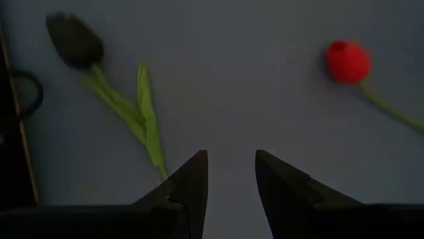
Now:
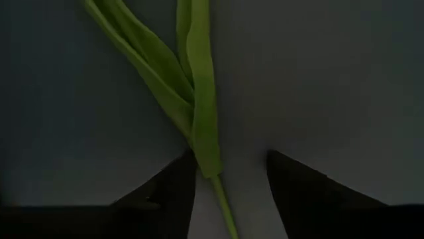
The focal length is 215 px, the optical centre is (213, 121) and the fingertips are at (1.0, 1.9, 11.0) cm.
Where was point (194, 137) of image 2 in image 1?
[147, 143]
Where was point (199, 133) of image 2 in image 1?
[149, 141]
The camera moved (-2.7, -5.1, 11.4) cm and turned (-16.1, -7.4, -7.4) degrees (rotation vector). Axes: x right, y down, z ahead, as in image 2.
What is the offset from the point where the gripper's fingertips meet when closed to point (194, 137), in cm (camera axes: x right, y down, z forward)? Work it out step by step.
Same point in image 1: (147, 143)
Lens distortion: small
With the camera's turn undone = (147, 143) rotated by (16.1, 7.4, 7.4) degrees = (177, 76)
Shift in y = 76 − 137 = -61 px
Pixels from centre = 76 − 121 = -45 px
Depth = (focal length × move down − pixels from centre × move ahead) / shift = (215 × (-5.1) − (-45) × 11.4) / (-61) = (-1096.5 − (-513)) / (-61) = -583.5 / (-61) = 9.6 cm
Right of the camera = (x − centre x) × depth / focal length = (194 − 213) × 9.6 / 215 = -0.8 cm
Down from the camera = (y − centre y) × depth / focal length = (137 − 121) × 9.6 / 215 = 0.7 cm
Offset = (right, down, depth) − fingertips = (-0.8, 0.7, 9.6) − (1.0, 1.9, 11.0) = (-1.8, -1.2, -1.4) cm
Is that point where the fingertips would close? maybe
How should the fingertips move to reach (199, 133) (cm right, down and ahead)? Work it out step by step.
Same point in image 1: (149, 141)
Lens distortion: small
With the camera's turn undone = (149, 141) rotated by (16.1, 7.4, 7.4) degrees = (179, 74)
Shift in y = 74 − 133 = -59 px
Pixels from centre = 74 − 121 = -47 px
Depth = (focal length × move down − pixels from centre × move ahead) / shift = (215 × (-5.1) − (-47) × 11.4) / (-59) = (-1096.5 − (-535.8)) / (-59) = -560.7 / (-59) = 9.5 cm
Right of the camera = (x − centre x) × depth / focal length = (199 − 213) × 9.5 / 215 = -0.6 cm
Down from the camera = (y − centre y) × depth / focal length = (133 − 121) × 9.5 / 215 = 0.5 cm
Offset = (right, down, depth) − fingertips = (-0.6, 0.5, 9.5) − (1.0, 1.9, 11.0) = (-1.6, -1.4, -1.5) cm
Is that point where the fingertips would close? maybe
